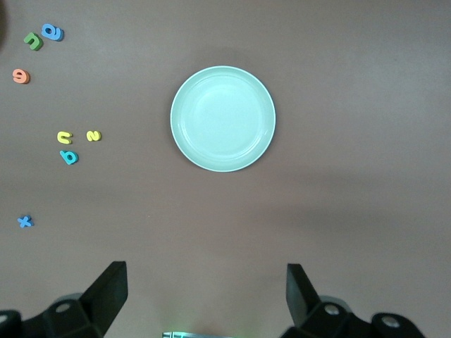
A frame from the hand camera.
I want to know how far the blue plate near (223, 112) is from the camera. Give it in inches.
21.0 inches

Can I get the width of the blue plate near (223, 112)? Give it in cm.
19.8 centimetres

